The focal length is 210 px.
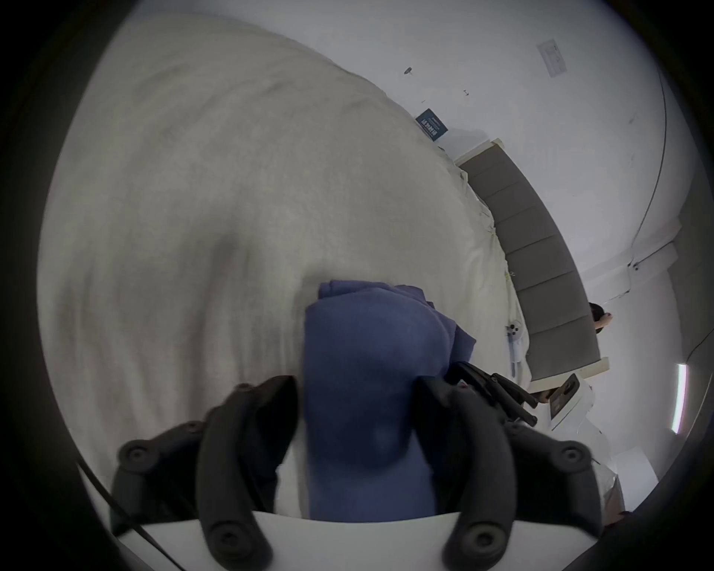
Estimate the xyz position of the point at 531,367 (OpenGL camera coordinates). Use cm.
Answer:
(59.3, -27.8, -52.0)

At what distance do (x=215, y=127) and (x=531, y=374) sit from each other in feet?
3.023

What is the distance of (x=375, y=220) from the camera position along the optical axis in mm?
213

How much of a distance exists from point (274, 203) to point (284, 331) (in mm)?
89

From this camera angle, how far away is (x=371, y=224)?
20.7 centimetres

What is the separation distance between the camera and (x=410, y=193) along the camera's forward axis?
305mm

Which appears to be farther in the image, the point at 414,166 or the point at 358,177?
the point at 414,166

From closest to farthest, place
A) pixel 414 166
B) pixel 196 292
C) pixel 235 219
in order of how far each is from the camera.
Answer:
pixel 196 292 < pixel 235 219 < pixel 414 166

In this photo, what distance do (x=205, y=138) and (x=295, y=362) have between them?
0.565 feet

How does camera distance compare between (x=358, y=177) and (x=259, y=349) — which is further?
(x=358, y=177)

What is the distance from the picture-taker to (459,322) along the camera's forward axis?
28.2 centimetres

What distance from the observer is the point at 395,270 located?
21.1cm

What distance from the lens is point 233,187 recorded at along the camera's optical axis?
0.114 metres

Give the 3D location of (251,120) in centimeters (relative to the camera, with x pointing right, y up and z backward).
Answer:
(-9.7, 15.1, -13.6)

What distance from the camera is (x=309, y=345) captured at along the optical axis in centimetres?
11.7

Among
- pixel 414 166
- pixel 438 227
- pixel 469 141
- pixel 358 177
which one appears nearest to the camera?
pixel 358 177

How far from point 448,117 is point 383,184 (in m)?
1.016

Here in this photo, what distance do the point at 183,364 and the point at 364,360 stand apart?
0.312 feet

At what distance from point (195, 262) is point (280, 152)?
122mm

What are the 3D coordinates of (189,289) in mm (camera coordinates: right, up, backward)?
(-83, -2, -83)

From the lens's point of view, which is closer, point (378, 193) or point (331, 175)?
point (331, 175)

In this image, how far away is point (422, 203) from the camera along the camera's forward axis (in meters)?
0.324

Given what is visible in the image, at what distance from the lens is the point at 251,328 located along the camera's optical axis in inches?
4.04
